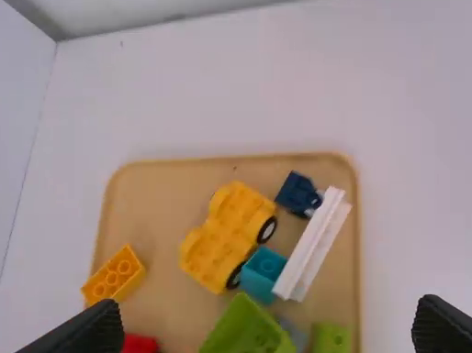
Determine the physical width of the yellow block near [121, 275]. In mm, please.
39 mm
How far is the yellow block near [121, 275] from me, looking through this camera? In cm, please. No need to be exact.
35 cm
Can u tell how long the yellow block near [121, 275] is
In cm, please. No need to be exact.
6 cm
